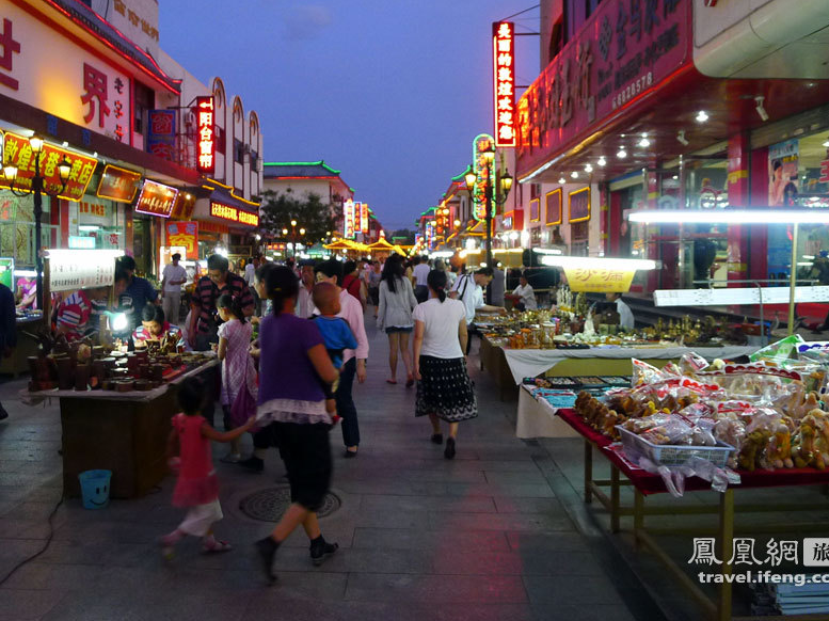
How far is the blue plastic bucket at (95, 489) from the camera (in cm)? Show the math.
Edges: (94, 469), (94, 509)
Real size ≈ 31.6 cm
Size in the image = 509 − 469 = 40 px
Focal length ≈ 640 px
Depth = focal length × real size / size in the image = 640 × 31.6 / 40 = 505.6 cm
